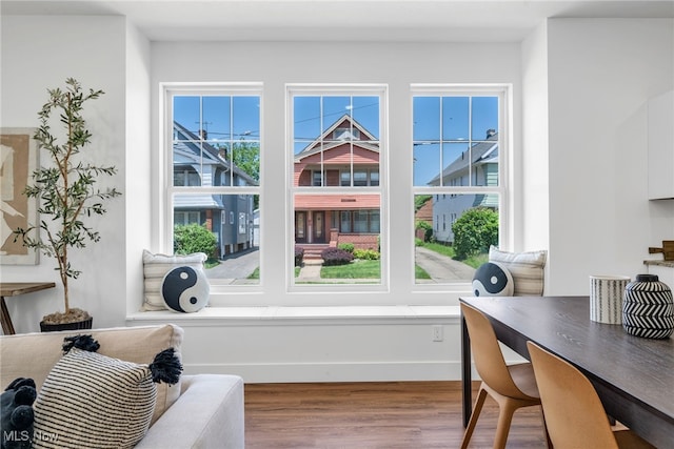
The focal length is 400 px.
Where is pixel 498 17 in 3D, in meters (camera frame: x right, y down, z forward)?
(1.24, -1.59, 3.04)

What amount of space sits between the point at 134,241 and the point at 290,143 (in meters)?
1.52

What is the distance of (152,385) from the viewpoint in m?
1.18

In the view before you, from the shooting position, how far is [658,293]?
1493mm

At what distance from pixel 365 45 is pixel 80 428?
327 cm

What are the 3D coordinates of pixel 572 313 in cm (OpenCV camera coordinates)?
(112, 43, 189)

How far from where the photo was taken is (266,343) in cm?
304

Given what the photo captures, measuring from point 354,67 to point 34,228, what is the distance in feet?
9.20

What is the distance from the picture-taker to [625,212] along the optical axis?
3.07 meters

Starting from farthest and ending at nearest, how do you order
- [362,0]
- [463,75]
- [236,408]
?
1. [463,75]
2. [362,0]
3. [236,408]

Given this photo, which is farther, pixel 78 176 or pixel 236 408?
pixel 78 176

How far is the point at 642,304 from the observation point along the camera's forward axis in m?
1.50

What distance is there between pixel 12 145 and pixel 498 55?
13.0 feet

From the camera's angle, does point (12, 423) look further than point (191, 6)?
No

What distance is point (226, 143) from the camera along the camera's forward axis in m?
3.57

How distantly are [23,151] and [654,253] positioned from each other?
15.9 feet

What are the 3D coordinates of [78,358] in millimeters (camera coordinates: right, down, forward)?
(-798, 413, 1225)

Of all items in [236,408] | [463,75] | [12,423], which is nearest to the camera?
[12,423]

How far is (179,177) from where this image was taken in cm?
355

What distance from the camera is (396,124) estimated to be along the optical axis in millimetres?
3469

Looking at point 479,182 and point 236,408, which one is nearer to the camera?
point 236,408

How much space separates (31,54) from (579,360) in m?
3.92

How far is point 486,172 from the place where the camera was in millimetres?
3580
